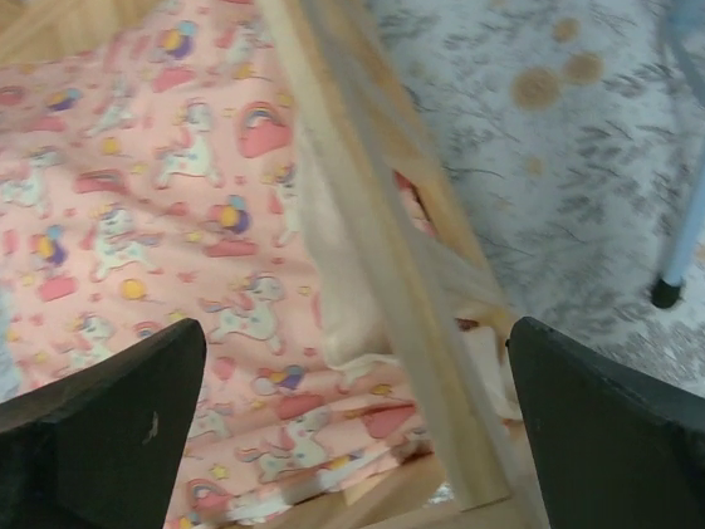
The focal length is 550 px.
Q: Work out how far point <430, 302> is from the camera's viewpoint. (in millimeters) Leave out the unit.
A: 161
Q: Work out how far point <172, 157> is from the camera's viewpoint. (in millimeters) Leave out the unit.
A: 357
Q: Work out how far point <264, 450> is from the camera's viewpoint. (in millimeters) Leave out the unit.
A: 308
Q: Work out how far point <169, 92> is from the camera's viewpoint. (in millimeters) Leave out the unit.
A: 349
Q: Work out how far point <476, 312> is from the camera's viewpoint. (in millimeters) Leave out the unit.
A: 270
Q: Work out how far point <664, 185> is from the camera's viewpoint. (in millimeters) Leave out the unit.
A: 407
